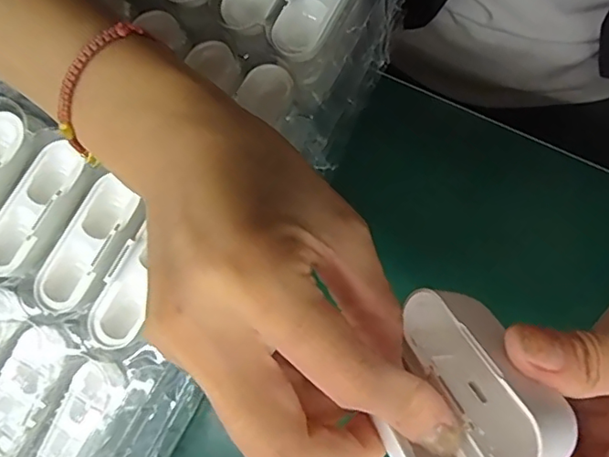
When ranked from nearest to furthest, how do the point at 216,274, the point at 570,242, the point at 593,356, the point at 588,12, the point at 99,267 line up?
the point at 216,274 < the point at 593,356 < the point at 99,267 < the point at 570,242 < the point at 588,12

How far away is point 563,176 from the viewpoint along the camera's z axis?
0.322 meters

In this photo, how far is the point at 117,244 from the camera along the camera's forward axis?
24.8cm

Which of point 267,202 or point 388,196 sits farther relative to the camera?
point 388,196

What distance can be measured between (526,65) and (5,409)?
0.388 metres

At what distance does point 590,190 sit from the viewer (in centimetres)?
31.6

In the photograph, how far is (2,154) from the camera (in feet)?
0.870

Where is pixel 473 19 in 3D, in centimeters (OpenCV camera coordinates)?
(12.0, -14.9, 36.7)

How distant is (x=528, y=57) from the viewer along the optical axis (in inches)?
15.30

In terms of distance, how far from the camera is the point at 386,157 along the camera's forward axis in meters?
0.342

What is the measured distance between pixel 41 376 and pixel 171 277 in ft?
0.482

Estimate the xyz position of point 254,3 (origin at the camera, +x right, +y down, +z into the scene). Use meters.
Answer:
(-0.025, -0.114, 0.271)

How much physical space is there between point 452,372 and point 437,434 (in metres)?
0.030

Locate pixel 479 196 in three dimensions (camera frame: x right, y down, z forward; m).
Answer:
(0.111, -0.020, 0.336)

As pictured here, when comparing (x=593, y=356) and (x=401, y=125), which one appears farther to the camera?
(x=401, y=125)

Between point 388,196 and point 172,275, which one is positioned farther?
point 388,196

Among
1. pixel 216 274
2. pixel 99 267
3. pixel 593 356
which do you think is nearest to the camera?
pixel 216 274

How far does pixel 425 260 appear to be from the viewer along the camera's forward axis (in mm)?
337

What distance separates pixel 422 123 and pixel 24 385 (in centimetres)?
25.5

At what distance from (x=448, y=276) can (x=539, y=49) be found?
190 mm

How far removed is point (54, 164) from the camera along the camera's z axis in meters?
0.264

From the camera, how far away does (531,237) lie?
1.065ft
